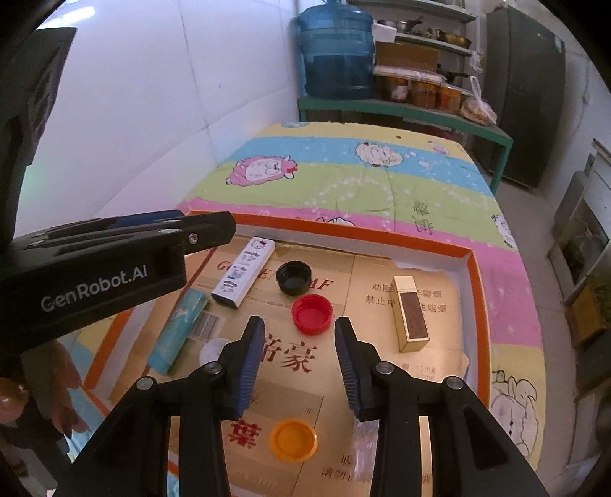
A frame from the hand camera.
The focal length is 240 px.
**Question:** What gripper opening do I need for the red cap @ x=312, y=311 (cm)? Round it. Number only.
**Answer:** 3

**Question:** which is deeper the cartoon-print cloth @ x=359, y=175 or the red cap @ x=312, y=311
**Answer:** cartoon-print cloth

